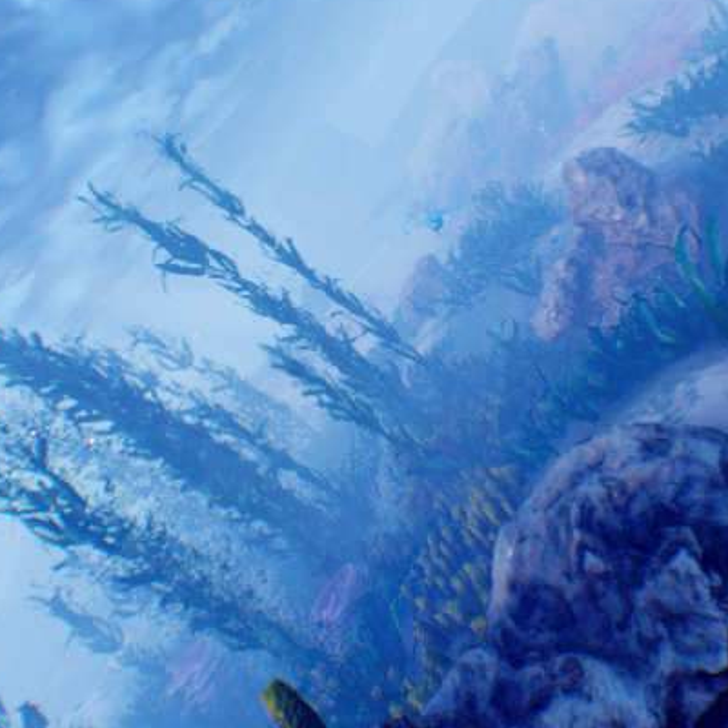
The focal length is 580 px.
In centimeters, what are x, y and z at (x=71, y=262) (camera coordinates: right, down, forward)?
(-1265, -463, 2632)

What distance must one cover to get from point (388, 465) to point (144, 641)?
15.3 meters

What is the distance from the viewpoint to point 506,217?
1538 cm

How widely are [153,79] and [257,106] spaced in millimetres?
14146

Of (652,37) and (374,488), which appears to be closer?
(374,488)

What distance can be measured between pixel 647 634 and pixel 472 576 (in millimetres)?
3777

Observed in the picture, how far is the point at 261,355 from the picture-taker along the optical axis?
179 ft

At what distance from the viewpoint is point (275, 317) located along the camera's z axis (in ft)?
35.7

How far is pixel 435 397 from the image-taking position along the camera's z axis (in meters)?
13.6

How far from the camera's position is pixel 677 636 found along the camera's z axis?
11.0 ft

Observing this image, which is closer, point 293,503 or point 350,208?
point 293,503

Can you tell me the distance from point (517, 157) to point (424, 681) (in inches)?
719

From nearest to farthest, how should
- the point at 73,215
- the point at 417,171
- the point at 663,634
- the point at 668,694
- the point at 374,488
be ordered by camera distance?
the point at 668,694
the point at 663,634
the point at 374,488
the point at 73,215
the point at 417,171

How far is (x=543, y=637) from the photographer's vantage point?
4.37 metres

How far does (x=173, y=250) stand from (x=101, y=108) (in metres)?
10.4

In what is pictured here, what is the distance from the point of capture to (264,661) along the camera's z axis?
11.6m

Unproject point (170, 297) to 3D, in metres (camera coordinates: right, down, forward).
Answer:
(-17.22, -6.39, 53.84)

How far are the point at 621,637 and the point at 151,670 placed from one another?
13.0 m

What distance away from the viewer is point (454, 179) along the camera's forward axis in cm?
2451

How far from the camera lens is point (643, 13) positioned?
804 inches

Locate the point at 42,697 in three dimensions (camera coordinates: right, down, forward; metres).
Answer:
(-14.86, 15.32, 31.02)

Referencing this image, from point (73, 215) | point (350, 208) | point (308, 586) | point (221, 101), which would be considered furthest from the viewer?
point (350, 208)

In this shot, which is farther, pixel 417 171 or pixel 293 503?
pixel 417 171
